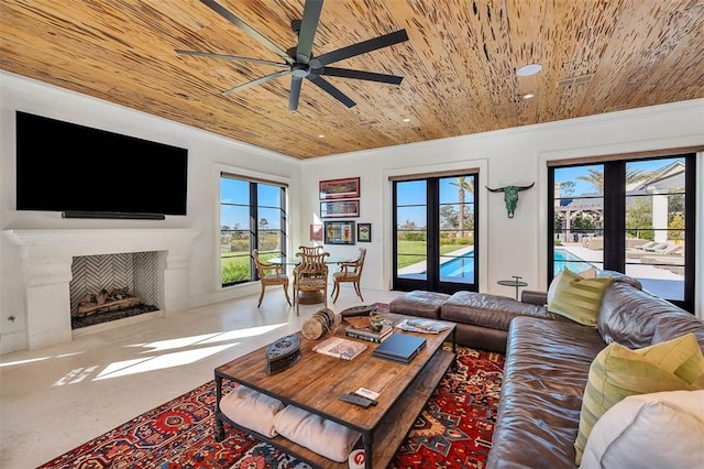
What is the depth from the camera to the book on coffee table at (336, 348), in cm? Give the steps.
Edges: (312, 349), (367, 346)
Real span across the line of sight ≈ 36.9 cm
Span in pixels = √((367 − 312)² + (349 − 346)²) = 55 px
Focal length ≈ 310 px
Depth = focal length × real span / span in pixels = 310 × 36.9 / 55 = 208.0 cm
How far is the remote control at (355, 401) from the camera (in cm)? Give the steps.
Edges: (340, 395), (374, 405)
Real span across the line of sight ≈ 17.2 cm
Span in pixels = √((374 − 340)² + (405 − 395)²) = 35 px
Depth = focal length × real span / span in pixels = 310 × 17.2 / 35 = 152.3 cm
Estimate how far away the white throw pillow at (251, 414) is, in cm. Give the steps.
Edges: (222, 397), (274, 419)
Real span across the line of sight ≈ 31.6 cm
Span in pixels = √((274 − 222)² + (419 − 397)²) = 56 px
Depth = focal length × real span / span in pixels = 310 × 31.6 / 56 = 174.9 cm
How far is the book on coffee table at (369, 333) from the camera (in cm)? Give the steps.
Edges: (345, 334), (393, 330)
Real span across the line of sight ≈ 35.6 cm
Span in pixels = √((393 − 345)² + (334 − 330)²) = 48 px
Depth = focal length × real span / span in pixels = 310 × 35.6 / 48 = 229.9 cm
